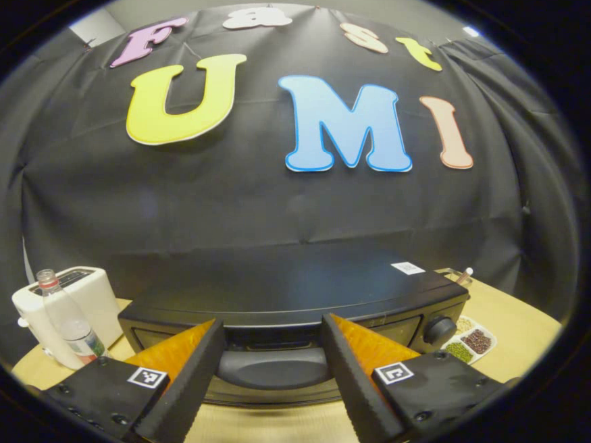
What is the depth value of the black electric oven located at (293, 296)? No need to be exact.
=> about 19 cm
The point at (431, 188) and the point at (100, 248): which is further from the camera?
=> the point at (431, 188)
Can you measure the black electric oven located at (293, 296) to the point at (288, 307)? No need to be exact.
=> about 2 cm
